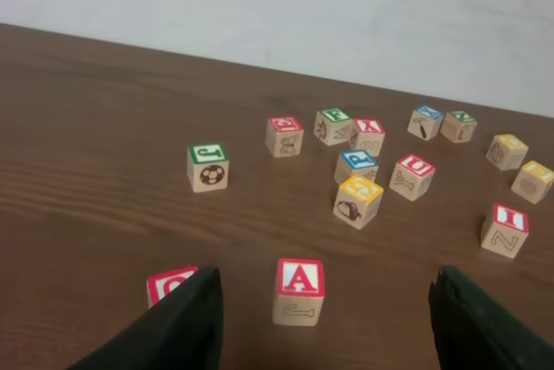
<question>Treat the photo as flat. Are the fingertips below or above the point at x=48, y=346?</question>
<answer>above</answer>
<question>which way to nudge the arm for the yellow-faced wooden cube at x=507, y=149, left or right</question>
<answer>right</answer>
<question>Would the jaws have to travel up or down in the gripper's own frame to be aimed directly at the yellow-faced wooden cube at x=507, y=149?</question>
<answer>down</answer>
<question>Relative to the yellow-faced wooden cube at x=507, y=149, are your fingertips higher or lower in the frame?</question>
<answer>lower</answer>
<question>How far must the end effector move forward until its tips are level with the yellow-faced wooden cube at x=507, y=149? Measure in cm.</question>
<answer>34.8 cm</answer>
